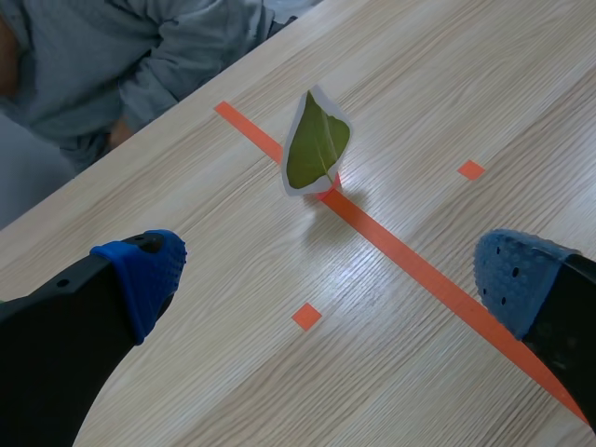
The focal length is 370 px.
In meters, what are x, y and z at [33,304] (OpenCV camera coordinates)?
(-0.047, 0.013, 0.063)

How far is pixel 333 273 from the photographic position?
0.335m

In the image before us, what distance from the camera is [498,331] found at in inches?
10.89

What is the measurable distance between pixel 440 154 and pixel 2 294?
1.708ft

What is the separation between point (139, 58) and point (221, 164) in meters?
0.379

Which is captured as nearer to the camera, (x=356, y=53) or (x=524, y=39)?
(x=524, y=39)

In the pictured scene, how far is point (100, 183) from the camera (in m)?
0.479

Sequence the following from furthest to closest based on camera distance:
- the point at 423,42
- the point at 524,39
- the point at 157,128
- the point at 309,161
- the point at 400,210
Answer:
the point at 157,128, the point at 423,42, the point at 524,39, the point at 400,210, the point at 309,161

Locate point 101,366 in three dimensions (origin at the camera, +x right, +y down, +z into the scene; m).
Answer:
(-0.044, 0.030, 0.079)

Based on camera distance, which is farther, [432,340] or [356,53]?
[356,53]

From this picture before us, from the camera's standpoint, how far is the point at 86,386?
0.247 ft

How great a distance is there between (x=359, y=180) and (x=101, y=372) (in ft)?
1.068

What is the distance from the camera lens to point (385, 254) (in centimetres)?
33.0

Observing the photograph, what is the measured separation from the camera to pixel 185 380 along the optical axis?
32.2 cm

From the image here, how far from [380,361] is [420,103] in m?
0.279

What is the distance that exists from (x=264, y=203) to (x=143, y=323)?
0.306 metres

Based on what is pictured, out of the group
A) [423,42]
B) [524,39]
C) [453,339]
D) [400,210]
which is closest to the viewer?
[453,339]

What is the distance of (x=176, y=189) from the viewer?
1.434 ft

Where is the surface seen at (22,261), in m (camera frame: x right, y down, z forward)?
(-0.343, 0.038, 0.446)

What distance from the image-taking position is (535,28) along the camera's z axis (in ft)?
1.356

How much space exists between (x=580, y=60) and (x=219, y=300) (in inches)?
17.39

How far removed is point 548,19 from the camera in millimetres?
415
